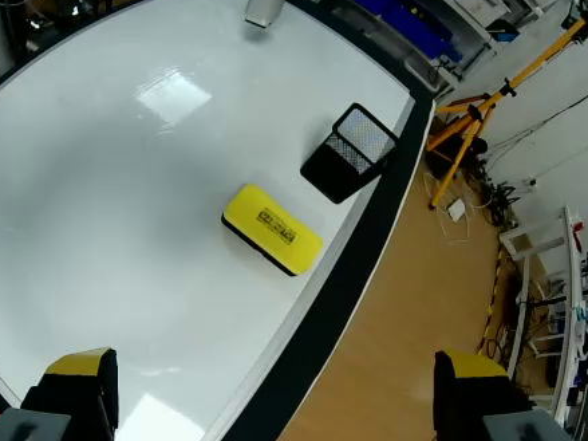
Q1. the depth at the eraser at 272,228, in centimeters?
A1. 30.1 cm.

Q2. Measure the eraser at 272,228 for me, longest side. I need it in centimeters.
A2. 11.2 cm.

